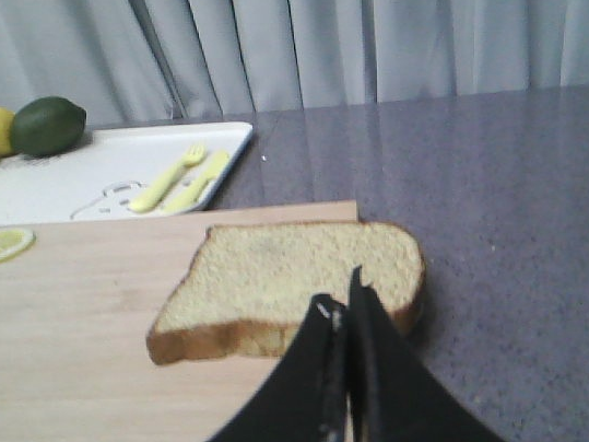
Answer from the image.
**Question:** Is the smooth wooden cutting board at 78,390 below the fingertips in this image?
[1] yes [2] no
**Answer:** 1

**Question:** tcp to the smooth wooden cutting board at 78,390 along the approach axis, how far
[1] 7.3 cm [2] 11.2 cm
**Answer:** 2

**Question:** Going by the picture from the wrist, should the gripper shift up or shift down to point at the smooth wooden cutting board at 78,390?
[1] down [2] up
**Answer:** 1

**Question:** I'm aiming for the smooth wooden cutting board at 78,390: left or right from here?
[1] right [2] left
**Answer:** 2

